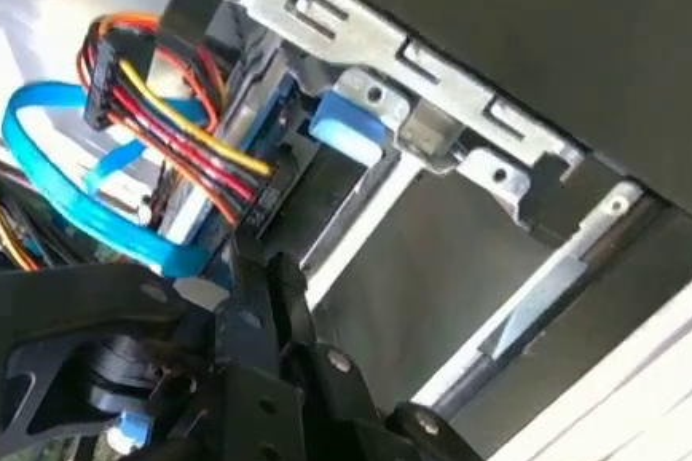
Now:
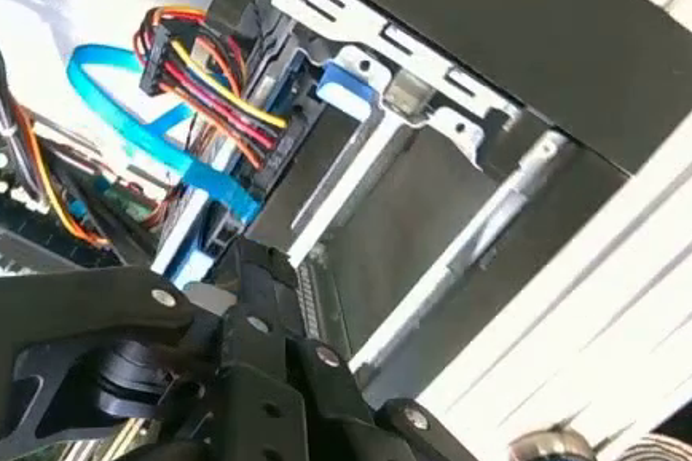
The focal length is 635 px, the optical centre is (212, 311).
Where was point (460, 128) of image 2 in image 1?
[498, 175]
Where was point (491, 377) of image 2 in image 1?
hidden
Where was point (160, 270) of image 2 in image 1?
hidden
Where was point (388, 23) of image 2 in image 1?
[407, 40]
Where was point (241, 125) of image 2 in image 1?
[211, 169]
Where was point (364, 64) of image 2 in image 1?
[373, 93]
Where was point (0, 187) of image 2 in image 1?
out of view
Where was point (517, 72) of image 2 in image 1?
[584, 107]
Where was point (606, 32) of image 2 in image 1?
out of view
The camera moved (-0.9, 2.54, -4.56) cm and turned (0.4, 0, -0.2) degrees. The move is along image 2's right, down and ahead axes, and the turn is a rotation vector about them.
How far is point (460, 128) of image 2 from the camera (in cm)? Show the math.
In image 1: (498, 175)
Lens distortion: small
Without the rotation = (498, 175) rotated by (-0.4, 0, 0.2) degrees = (498, 181)
Disparity in y = 181 - 128 = 53 px
Pixels from centre = 181 - 311 = -130 px
Depth = (focal length * move down - pixels from centre * move ahead) / disparity = (635 * 2.54 - (-130) * (-4.56)) / 53 = (1612.9 - 592.8) / 53 = 1020.1 / 53 = 19.2 cm
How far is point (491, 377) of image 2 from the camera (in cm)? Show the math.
In image 1: hidden, so can't triangulate
Depth by eye ≈ 43.5 cm
